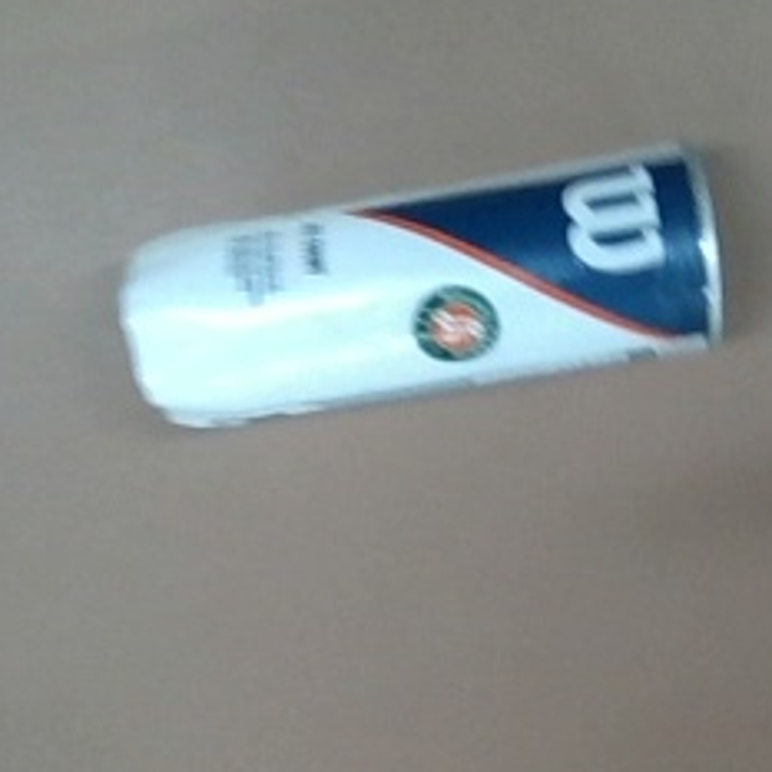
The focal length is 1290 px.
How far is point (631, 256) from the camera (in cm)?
43.9
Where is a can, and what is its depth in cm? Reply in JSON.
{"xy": [558, 266], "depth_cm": 44.1}
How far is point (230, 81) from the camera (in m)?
0.50
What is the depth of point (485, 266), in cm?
44.2
